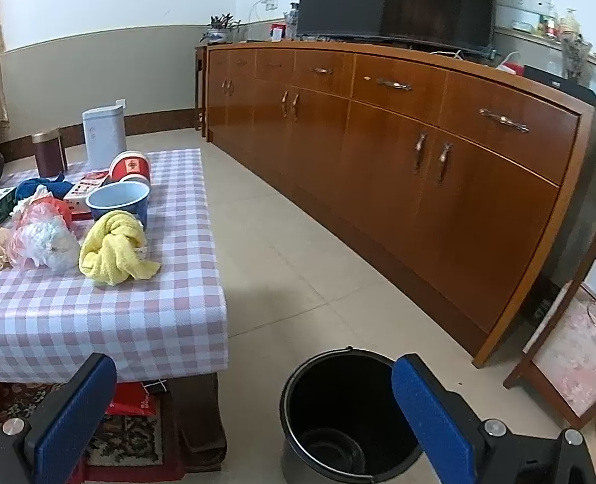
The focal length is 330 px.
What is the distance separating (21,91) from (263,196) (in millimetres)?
2239

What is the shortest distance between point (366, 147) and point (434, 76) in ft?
1.18

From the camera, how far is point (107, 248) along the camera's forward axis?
0.28 m

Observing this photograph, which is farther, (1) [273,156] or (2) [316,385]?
(1) [273,156]

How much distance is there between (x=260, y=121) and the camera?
5.400ft

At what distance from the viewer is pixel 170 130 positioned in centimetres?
264.7

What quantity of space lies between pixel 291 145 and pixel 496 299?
1069mm

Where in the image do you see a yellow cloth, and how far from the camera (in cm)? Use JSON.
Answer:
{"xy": [117, 254], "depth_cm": 27.7}

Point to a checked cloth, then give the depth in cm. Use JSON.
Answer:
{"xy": [47, 320], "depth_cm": 24.0}

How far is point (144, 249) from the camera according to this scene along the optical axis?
302mm

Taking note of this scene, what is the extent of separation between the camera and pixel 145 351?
28.0cm

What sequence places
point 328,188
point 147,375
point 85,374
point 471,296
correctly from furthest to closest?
point 328,188, point 471,296, point 147,375, point 85,374

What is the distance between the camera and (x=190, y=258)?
347 mm

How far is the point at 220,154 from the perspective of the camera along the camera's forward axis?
211.5cm

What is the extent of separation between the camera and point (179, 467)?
1.394 ft

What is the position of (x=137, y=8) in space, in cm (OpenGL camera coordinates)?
(-120.6, 194.1, -193.2)

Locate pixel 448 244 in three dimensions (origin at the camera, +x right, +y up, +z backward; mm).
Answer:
(432, -3, -874)

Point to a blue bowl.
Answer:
(118, 203)

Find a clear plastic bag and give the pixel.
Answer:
(45, 242)

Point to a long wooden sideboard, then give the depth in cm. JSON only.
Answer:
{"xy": [411, 148], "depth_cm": 91.2}

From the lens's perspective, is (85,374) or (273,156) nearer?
(85,374)

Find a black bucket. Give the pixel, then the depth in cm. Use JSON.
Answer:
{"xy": [344, 427], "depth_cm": 60.8}

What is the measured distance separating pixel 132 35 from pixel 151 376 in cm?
276.3
